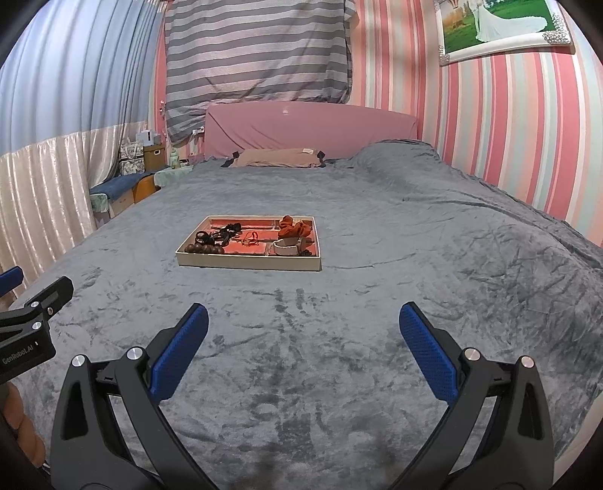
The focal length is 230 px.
Question: Judge whether the surface at x=442, y=163 lies more than 300 centimeters away from the camera.
Answer: Nope

Question: The surface at x=481, y=144 is it farther from camera than the surface at x=431, y=83?
Answer: Nope

Question: I'd like the distance from the camera to the surface at x=283, y=271. Report lengths in cm. Digits only.
Answer: 49

Question: What's the distance to the surface at x=391, y=141 from the camera position, in cm? Digits only.
Answer: 177

Question: Range to the surface at x=334, y=63, in cm? Digits only.
Answer: 160

Question: Give the depth of the surface at x=446, y=182 relative to the camera. Report lengths in cm. Digits only.
Answer: 93

Question: how far away is the surface at x=431, y=83 from the surface at x=442, y=163
Report lengths in cm. Digits only.
Answer: 86

